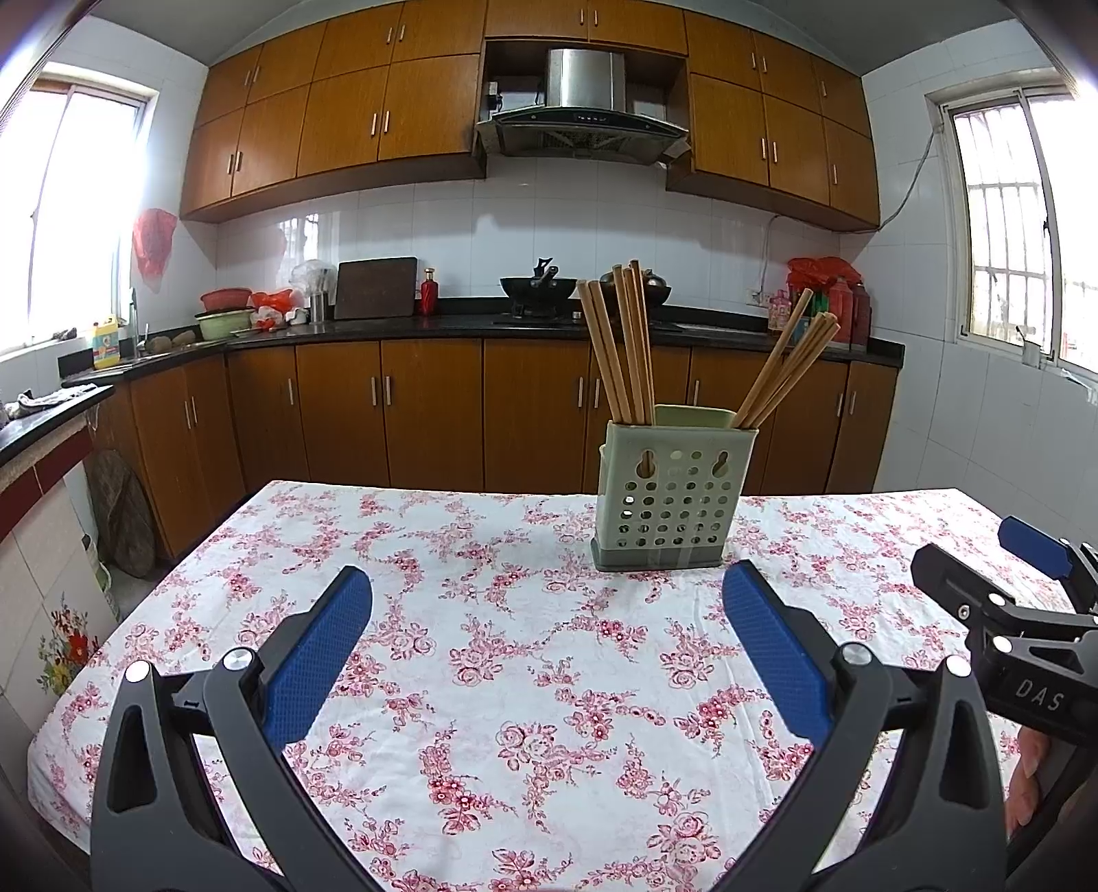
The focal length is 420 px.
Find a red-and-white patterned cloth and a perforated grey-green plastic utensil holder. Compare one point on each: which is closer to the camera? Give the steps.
Red-and-white patterned cloth: pixel (528, 720), depth ≈ 22.1 cm
Perforated grey-green plastic utensil holder: pixel (669, 519), depth ≈ 36.3 cm
Compare the depths: 22.1 < 36.3
Answer: red-and-white patterned cloth
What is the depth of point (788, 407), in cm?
155.3
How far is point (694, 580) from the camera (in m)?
0.363
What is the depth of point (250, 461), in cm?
153.9
